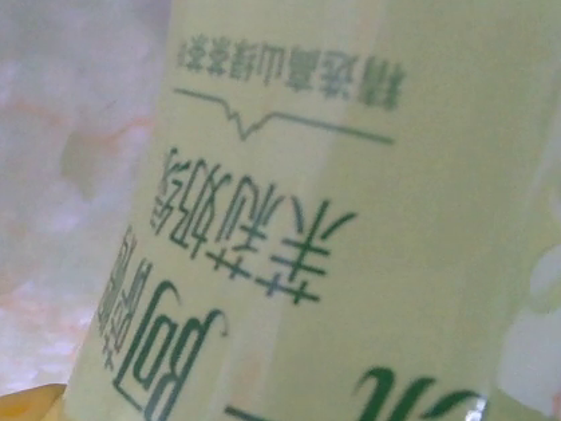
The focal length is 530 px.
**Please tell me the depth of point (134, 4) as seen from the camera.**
about 15.5 centimeters

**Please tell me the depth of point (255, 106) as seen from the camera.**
about 6.4 centimeters

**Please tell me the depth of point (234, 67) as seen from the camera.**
about 6.7 centimeters

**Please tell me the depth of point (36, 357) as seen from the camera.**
about 14.7 centimeters

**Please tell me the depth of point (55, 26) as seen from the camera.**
about 14.5 centimeters

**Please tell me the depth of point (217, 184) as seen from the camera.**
about 6.5 centimeters

